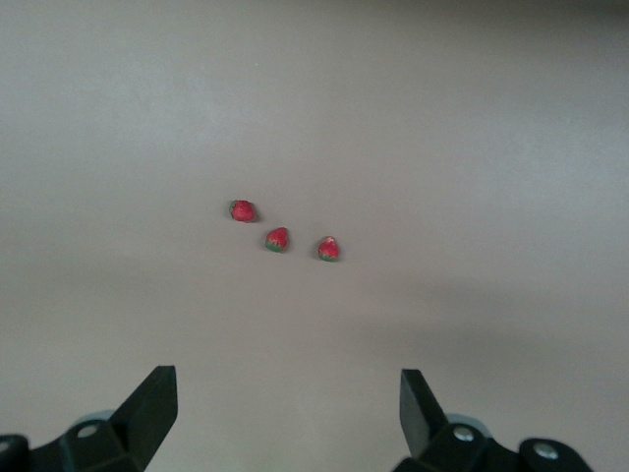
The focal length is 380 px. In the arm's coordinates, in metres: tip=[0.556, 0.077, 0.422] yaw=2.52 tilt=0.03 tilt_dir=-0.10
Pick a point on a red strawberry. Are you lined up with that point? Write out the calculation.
Red strawberry: pixel (328, 250)
Where the gripper would land: (314, 240)
Error right in the image ≈ 0.022 m
Error up in the image ≈ -0.013 m
Image right, in the arm's axes = (cos(yaw), sin(yaw)) = (cos(2.52), sin(2.52)) = (-0.813, 0.582)
Image up, in the arm's axes = (-sin(yaw), cos(yaw)) = (-0.582, -0.813)
Move = error right × image right + error up × image up = 0.022 × (-0.813, 0.582) + (-0.013) × (-0.582, -0.813) = (-0.010, 0.023) m
Target = tip + move = (0.556, 0.077) + (-0.010, 0.023) = (0.546, 0.100) m
Length of the move = √((-0.010)² + 0.023²) = 0.025 m
Lined up (within 0.02 m)? 0.025 ≥ 0.02, so no
